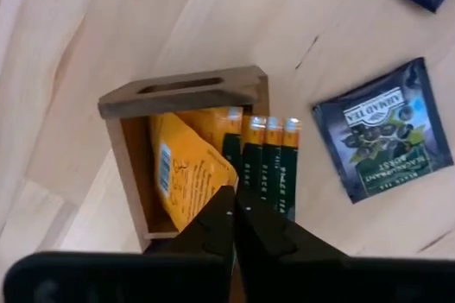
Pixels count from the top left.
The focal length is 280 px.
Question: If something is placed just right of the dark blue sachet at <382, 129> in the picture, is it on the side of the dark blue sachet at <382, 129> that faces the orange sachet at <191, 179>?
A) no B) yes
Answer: A) no

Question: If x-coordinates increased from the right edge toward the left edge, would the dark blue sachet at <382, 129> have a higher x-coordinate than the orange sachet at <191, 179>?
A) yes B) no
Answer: B) no

